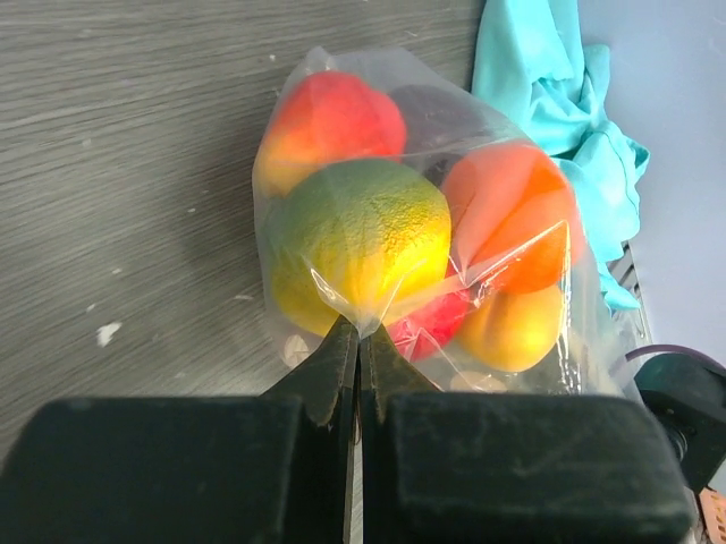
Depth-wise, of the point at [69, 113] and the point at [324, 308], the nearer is the point at [324, 308].
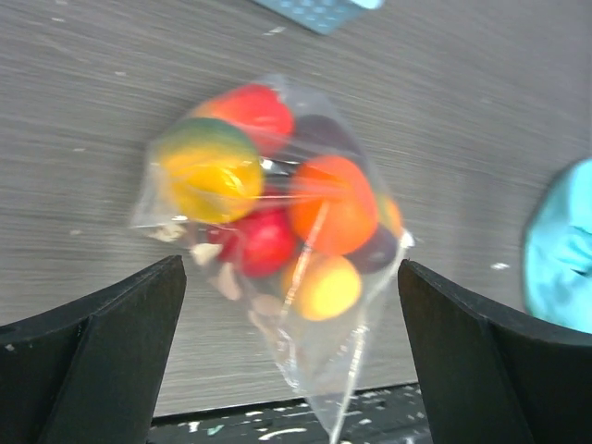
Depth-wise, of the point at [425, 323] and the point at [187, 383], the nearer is the point at [425, 323].
